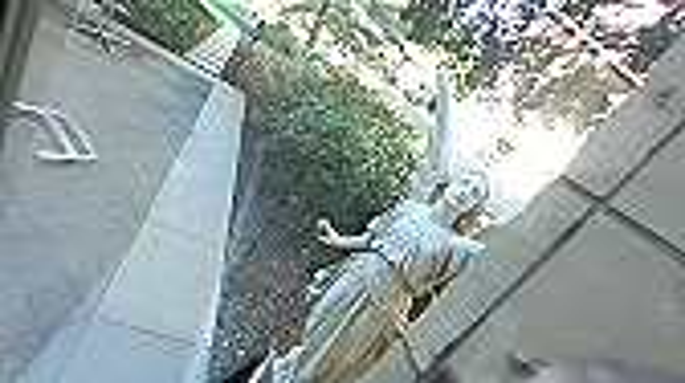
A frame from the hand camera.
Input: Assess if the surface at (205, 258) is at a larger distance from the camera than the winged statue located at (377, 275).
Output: Yep.
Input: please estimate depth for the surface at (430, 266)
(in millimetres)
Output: 1002 mm.
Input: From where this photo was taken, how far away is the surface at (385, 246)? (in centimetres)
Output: 104.0 cm.
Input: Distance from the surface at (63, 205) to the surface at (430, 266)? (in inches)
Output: 59.8 in.
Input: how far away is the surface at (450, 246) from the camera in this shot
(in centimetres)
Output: 100.5 cm.
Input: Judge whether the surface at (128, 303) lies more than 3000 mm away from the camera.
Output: Nope.
